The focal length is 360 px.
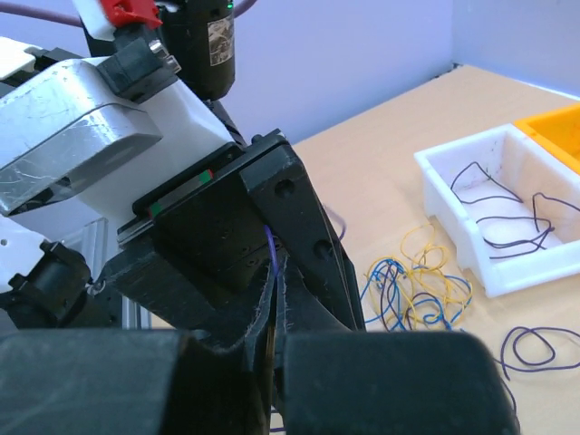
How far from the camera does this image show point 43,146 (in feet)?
0.31

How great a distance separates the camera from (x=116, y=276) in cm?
12.9

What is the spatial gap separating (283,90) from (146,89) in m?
0.60

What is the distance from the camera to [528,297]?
1.146 ft

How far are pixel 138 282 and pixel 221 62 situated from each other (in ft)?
0.38

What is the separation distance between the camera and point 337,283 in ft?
0.50

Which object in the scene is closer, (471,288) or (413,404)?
(413,404)

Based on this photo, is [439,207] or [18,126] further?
[439,207]

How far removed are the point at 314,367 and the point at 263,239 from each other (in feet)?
0.42

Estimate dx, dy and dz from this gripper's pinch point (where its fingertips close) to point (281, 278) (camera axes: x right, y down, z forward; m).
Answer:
(0.002, 0.000, -0.032)

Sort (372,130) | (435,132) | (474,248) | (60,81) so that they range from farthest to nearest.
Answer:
(372,130) → (435,132) → (474,248) → (60,81)

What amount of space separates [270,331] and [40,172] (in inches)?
2.96

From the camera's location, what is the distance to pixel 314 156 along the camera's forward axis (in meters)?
0.64

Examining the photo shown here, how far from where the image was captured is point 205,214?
0.14 m

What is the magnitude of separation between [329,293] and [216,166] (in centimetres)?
7.0

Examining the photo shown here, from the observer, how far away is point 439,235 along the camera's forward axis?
436 millimetres

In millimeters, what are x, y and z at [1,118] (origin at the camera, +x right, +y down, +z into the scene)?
(-75, -26, 92)

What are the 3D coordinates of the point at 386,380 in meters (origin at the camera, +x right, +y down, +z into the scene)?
(0.008, 0.014, 0.031)

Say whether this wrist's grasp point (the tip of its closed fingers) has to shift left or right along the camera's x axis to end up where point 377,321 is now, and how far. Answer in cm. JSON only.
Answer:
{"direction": "right", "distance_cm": 9.5}

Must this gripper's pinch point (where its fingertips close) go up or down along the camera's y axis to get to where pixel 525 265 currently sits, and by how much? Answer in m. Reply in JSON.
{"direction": "down", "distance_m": 0.024}

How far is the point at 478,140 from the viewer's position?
425 millimetres

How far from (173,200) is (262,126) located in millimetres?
587

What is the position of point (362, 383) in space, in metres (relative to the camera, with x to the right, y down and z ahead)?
(0.006, 0.014, 0.031)

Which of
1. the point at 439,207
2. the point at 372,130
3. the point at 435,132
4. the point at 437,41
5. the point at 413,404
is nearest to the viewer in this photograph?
the point at 413,404

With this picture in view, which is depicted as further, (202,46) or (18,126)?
(202,46)

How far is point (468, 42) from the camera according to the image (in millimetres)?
706

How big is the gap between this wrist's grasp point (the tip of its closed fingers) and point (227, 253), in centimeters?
2.5
